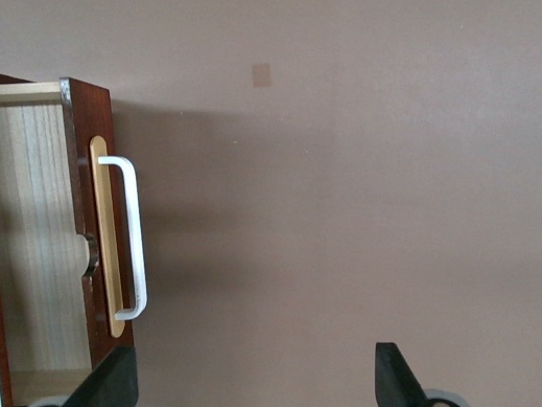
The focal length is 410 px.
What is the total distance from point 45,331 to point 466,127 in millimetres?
552

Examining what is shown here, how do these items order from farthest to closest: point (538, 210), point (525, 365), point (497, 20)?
1. point (525, 365)
2. point (538, 210)
3. point (497, 20)

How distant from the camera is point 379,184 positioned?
53.8 centimetres

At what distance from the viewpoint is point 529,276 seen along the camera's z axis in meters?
0.540

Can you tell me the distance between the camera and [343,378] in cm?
58.7

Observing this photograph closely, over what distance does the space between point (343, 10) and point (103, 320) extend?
1.480 ft

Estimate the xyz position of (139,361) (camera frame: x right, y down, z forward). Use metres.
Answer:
(-0.196, 0.235, 0.609)

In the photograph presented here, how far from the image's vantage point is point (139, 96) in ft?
1.791

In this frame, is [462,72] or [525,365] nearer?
[462,72]

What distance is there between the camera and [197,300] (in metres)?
0.586

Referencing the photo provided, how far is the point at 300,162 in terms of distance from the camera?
0.542 metres

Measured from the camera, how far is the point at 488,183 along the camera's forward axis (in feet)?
1.724

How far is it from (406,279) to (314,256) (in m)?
0.131

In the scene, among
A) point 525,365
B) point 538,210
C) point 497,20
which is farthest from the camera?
point 525,365

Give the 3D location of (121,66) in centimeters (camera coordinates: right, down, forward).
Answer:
(-19.8, -18.2, 54.1)

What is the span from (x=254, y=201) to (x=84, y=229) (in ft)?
0.767

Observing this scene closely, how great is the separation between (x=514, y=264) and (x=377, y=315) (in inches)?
7.80

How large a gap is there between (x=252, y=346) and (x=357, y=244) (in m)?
0.214

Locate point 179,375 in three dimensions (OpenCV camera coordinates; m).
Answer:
(-0.137, 0.255, 0.607)

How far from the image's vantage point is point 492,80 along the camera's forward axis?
0.504 m

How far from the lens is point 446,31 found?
500 mm
